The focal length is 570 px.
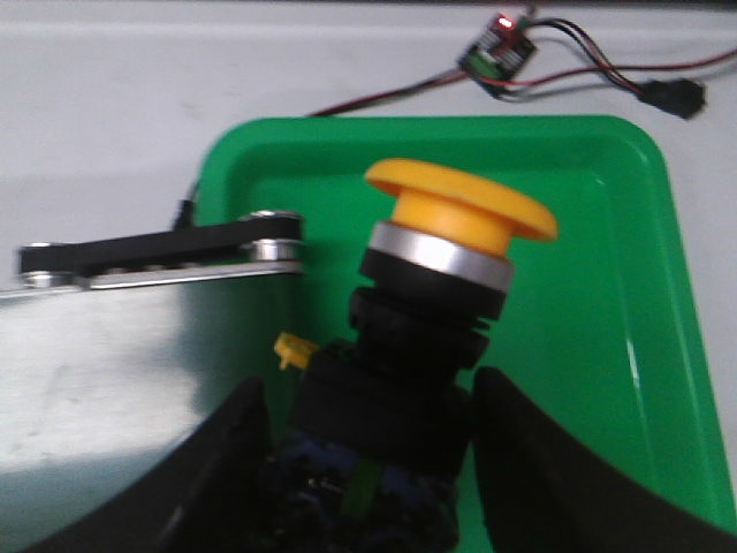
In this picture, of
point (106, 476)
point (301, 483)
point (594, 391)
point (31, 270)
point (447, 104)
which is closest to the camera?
point (301, 483)

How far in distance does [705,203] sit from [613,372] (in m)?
0.136

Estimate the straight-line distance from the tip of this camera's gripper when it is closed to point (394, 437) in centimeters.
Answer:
2.0

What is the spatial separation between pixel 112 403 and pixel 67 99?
18.0cm

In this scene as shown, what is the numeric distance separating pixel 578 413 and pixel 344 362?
25.5cm

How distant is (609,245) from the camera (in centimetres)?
34.6

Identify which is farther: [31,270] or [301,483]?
[31,270]

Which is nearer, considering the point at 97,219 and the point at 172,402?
the point at 172,402

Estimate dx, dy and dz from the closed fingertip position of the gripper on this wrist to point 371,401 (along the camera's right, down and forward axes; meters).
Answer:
(-0.002, -0.008, -0.018)

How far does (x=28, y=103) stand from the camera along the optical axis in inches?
11.80

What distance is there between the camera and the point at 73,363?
0.692 feet

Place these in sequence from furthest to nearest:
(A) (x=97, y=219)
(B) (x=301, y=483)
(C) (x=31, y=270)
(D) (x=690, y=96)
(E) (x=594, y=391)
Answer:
(D) (x=690, y=96) > (E) (x=594, y=391) > (A) (x=97, y=219) > (C) (x=31, y=270) > (B) (x=301, y=483)

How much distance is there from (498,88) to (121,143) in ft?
0.725

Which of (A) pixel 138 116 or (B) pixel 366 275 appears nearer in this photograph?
(B) pixel 366 275

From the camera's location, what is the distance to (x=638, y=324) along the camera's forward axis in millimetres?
330

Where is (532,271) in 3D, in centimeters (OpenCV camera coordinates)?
(9.8, 0.5, 33.1)

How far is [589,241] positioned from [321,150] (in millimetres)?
170

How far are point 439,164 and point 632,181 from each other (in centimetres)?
11.5

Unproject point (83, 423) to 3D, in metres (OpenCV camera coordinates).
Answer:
(-0.102, 0.058, 0.207)

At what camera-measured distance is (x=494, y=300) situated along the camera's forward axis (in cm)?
10.4

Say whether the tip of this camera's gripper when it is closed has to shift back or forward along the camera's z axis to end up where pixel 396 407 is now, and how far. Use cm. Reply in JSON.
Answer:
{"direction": "back", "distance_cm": 1.8}

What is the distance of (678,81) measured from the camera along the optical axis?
14.96 inches

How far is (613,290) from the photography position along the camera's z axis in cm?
34.0

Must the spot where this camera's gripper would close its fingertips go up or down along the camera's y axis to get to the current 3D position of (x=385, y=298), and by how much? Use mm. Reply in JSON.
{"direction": "up", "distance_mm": 25}

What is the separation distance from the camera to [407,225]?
0.107m

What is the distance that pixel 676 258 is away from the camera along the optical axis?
0.316 m

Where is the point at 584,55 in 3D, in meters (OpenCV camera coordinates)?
(0.144, -0.136, 0.374)
